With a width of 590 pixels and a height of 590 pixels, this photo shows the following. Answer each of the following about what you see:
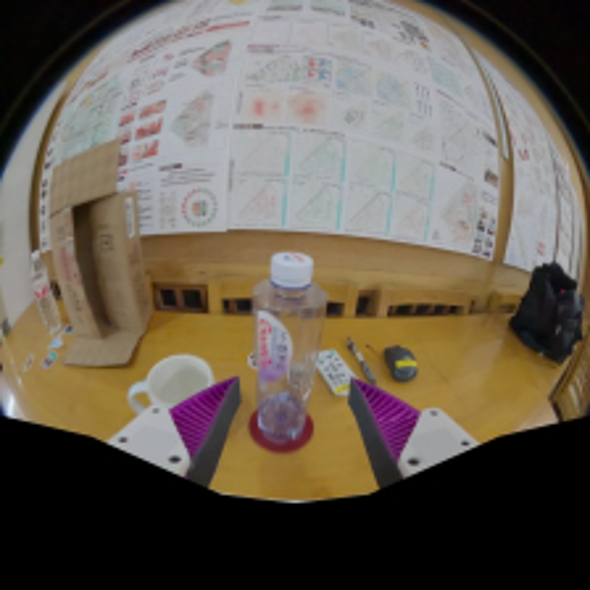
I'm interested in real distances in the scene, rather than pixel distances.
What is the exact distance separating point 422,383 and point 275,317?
35.0cm

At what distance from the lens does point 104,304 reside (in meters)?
0.38

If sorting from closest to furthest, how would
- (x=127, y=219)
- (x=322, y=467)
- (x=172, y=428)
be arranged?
1. (x=172, y=428)
2. (x=322, y=467)
3. (x=127, y=219)

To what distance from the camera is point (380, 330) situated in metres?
0.52

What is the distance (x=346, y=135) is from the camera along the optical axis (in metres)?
0.41

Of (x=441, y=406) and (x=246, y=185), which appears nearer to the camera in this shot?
(x=441, y=406)

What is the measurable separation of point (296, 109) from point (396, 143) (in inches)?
9.58

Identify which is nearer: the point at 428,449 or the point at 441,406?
the point at 428,449

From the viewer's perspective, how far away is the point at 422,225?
51.0 centimetres

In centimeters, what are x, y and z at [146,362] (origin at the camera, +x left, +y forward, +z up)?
(28.0, 35.2, -12.8)

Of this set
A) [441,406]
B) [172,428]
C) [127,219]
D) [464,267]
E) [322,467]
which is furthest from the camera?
[464,267]

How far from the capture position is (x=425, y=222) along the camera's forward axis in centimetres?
50.6

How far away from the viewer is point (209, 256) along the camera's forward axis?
20.85 inches

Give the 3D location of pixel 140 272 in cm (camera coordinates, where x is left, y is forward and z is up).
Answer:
(34.1, 42.4, 4.7)

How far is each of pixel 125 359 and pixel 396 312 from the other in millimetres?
677

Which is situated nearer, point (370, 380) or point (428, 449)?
point (428, 449)

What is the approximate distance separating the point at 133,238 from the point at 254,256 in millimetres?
286

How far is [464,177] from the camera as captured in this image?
0.45m

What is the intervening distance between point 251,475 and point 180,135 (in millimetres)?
629

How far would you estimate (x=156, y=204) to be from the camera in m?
0.43

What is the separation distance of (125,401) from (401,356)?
1.593 ft

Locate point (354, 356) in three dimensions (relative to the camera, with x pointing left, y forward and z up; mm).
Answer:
(-115, 427, -122)

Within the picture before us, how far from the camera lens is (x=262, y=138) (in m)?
0.40
